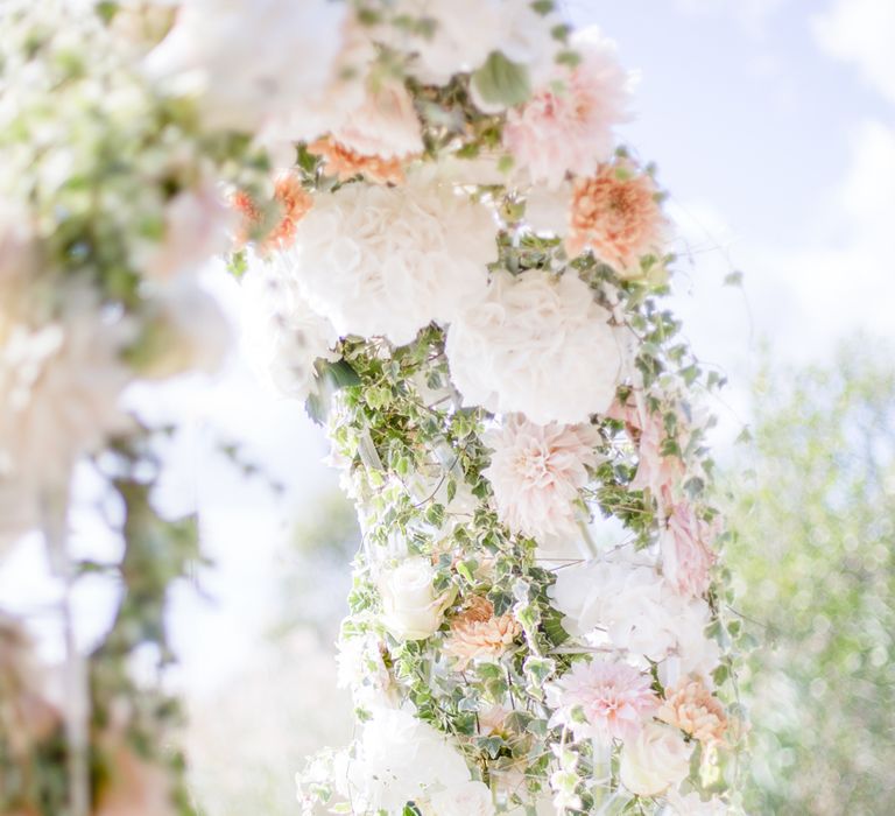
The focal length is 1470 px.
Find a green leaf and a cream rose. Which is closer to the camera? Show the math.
Green leaf: at (502, 81), depth ≈ 104.5 cm
Cream rose: at (411, 599), depth ≈ 136.8 cm
Depths: 104.5 < 136.8
Closer: green leaf
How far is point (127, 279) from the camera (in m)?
0.89
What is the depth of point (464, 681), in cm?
140.4
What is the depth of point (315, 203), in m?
1.20
